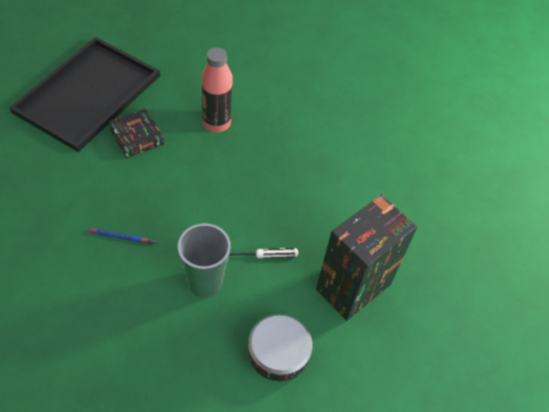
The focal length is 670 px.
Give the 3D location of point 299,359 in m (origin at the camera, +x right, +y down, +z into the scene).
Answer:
(0.033, 0.200, 0.877)

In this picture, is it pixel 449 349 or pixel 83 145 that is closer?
pixel 449 349

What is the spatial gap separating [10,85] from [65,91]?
9.6cm

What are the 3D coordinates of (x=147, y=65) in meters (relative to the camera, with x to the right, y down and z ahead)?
(-0.225, -0.248, 1.188)

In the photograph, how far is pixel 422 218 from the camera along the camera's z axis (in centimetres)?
106.2

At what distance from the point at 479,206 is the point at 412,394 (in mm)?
345

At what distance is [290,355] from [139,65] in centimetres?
60.6

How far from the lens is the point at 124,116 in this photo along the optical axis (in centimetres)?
110.9

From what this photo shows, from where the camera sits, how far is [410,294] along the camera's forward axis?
38.71 inches

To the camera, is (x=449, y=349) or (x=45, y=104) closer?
(x=449, y=349)

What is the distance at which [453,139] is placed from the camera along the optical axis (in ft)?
3.811

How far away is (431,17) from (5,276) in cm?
92.7

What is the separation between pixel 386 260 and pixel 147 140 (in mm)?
447

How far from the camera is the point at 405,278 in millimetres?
998

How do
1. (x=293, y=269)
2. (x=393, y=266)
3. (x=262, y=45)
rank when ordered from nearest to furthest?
(x=393, y=266) → (x=293, y=269) → (x=262, y=45)

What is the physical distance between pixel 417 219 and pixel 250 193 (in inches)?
10.52

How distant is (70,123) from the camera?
111.5 cm

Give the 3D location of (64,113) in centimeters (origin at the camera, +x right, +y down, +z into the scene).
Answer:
(-35.1, -15.4, 112.6)

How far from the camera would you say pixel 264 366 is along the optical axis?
2.853ft

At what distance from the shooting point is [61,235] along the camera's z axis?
996mm

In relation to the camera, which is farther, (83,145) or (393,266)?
(83,145)

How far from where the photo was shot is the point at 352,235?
0.843m

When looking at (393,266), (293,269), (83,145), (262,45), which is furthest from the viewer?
(262,45)
